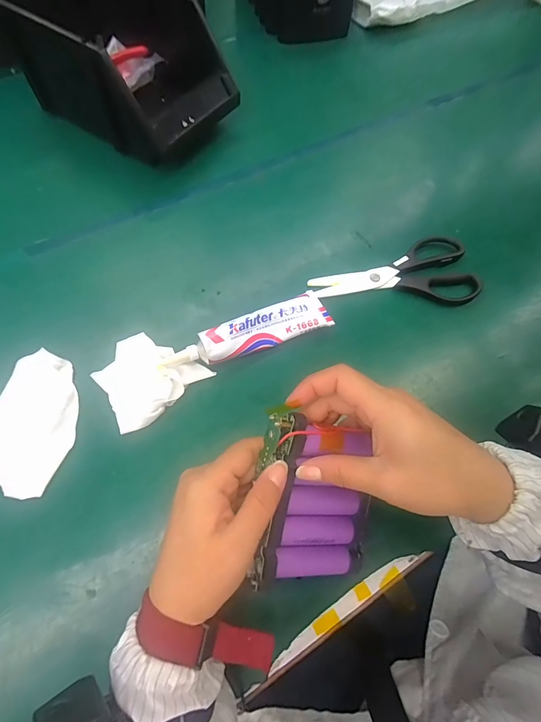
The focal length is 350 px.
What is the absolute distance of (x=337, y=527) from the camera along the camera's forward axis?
10.24 inches

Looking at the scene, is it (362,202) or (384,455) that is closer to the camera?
(384,455)

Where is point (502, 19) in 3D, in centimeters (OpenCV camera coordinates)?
(43.7, -64.4, 66.8)

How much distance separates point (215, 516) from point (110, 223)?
366mm

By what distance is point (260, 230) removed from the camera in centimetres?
42.0

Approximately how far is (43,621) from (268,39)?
816mm

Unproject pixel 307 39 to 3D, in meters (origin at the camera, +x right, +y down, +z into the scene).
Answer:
(0.061, -0.525, 0.579)

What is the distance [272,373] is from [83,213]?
0.301m

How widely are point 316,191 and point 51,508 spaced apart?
44.1 centimetres

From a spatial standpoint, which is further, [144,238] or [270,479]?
[144,238]

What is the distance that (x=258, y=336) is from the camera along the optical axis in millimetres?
348

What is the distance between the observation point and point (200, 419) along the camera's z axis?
32.4 centimetres

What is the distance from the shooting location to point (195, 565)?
19.9 cm

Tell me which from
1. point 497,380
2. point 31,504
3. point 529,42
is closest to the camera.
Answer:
point 31,504

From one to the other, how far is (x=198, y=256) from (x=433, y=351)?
0.275 m

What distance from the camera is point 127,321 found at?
14.60 inches

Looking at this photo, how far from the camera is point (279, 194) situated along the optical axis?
0.444 meters

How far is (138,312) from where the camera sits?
0.375 m

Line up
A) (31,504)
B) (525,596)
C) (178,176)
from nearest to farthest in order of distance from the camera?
(525,596) < (31,504) < (178,176)

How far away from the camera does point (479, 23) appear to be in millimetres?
653

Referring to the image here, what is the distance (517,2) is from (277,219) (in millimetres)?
733

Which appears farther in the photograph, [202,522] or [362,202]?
[362,202]

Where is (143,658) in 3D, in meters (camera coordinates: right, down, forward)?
(-0.070, 0.164, 0.196)
